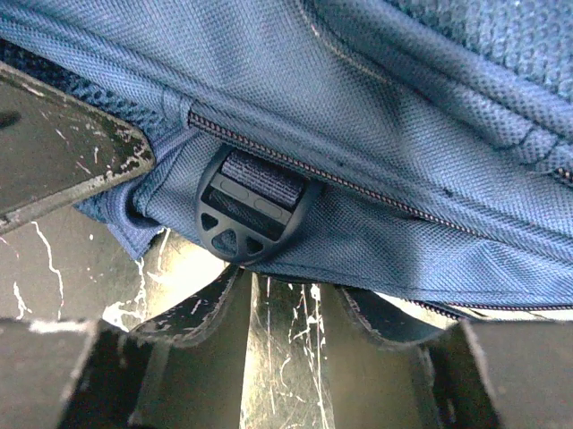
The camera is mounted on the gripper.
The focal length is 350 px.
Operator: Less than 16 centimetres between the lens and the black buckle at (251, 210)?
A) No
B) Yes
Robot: B
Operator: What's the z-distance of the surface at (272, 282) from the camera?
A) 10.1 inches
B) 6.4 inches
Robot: B
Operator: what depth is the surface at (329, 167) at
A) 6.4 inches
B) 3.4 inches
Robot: B
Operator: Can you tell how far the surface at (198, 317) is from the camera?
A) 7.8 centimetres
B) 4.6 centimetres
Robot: A
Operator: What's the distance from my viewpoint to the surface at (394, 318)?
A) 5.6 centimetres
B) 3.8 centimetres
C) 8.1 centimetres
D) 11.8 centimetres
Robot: C
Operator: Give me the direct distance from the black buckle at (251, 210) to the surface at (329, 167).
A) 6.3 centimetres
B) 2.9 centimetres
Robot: B
